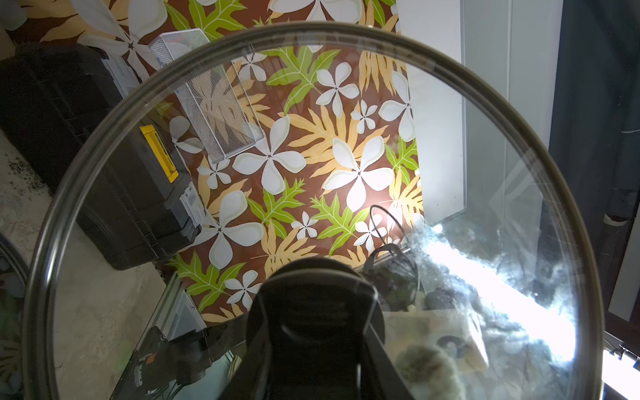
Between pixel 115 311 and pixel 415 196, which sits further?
pixel 415 196

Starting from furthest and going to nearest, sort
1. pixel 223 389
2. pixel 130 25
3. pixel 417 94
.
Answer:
pixel 417 94 > pixel 130 25 > pixel 223 389

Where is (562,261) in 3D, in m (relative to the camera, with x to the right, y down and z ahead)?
(0.150, 0.036, 0.142)

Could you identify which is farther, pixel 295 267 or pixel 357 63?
pixel 357 63

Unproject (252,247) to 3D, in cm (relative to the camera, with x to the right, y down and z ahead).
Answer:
(-23.2, 15.0, 77.6)

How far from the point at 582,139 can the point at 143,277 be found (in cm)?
244.5

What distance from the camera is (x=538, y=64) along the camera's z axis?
52.56 inches

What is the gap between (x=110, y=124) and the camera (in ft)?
0.40

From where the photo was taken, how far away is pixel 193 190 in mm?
617

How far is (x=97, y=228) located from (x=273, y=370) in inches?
23.34

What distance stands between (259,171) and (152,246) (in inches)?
13.12

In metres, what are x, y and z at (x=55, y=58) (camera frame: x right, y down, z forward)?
(-0.429, -0.215, 0.361)

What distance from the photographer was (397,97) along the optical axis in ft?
2.53

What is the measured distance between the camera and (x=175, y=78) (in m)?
0.13

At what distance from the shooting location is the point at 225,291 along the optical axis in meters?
0.80

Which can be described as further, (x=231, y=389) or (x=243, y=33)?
(x=243, y=33)

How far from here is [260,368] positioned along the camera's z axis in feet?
0.23

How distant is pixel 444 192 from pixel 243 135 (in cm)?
80.5

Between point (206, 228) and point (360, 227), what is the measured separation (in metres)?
0.54

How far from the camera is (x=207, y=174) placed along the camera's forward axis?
679mm

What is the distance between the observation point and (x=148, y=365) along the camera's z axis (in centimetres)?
46.7

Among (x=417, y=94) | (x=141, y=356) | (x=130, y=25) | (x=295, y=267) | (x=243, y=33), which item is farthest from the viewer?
(x=417, y=94)

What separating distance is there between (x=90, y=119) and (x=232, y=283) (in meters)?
0.58
